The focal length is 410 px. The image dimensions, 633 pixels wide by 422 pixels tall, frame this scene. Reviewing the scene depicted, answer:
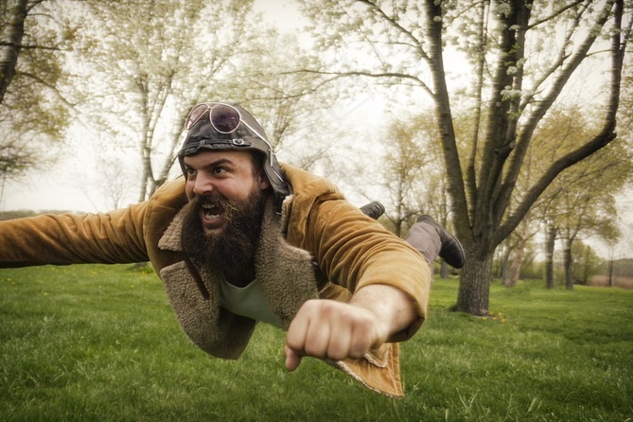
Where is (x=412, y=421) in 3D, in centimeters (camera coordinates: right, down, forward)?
(80, 177, 339)

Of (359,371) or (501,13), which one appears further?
(501,13)

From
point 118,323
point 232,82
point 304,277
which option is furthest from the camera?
point 232,82

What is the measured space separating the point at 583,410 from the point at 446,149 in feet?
20.1

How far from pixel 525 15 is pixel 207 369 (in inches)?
358

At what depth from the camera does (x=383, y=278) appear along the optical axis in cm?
151

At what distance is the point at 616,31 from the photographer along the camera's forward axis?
26.2ft

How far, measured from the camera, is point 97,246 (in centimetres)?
301

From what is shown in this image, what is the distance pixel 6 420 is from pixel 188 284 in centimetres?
172

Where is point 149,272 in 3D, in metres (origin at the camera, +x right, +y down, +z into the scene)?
(-6.55, 2.42, 15.78)

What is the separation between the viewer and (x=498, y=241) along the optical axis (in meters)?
9.48

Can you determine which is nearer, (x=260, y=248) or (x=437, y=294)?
(x=260, y=248)

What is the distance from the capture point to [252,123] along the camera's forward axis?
312 centimetres

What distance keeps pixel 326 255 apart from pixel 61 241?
78.9 inches

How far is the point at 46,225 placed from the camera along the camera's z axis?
9.63 ft

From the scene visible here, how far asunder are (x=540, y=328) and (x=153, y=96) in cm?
1685

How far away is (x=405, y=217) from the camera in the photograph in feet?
108

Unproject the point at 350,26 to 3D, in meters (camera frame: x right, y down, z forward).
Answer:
(0.85, -4.63, 10.19)

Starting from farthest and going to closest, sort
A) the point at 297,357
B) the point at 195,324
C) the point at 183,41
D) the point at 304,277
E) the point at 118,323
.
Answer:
the point at 183,41
the point at 118,323
the point at 195,324
the point at 304,277
the point at 297,357

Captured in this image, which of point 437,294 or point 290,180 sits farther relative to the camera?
point 437,294

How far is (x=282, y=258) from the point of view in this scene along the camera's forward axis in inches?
103

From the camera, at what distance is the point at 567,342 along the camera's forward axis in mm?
7569

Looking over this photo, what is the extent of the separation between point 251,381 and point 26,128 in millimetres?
19121
